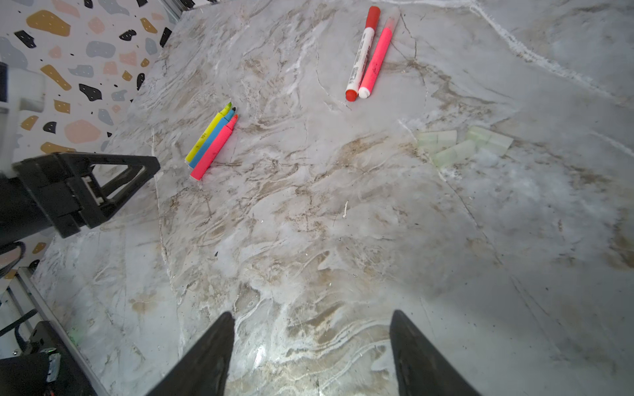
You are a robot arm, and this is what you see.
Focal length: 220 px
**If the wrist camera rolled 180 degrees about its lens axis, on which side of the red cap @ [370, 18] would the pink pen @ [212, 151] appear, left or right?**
right

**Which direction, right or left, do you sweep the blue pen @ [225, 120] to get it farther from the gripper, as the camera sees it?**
left

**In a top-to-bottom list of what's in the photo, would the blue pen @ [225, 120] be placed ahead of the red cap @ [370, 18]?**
no

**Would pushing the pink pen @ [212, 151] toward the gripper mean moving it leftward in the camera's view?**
no

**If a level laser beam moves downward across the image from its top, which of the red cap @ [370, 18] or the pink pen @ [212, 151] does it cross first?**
the red cap

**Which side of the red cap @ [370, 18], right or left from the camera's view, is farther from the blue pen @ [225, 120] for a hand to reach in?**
right

